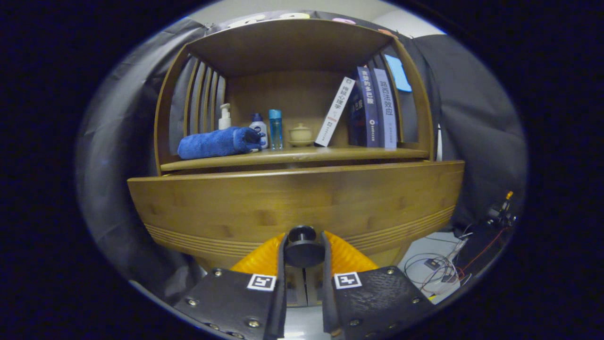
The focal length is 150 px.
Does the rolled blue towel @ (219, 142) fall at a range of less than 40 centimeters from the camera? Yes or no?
yes

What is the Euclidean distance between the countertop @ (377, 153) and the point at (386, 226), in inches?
5 inches

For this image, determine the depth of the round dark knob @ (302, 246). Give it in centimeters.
11 centimeters

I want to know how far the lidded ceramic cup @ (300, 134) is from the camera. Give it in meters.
0.45 meters

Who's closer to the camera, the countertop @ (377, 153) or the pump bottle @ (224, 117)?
the countertop

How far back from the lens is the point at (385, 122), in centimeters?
31 centimeters

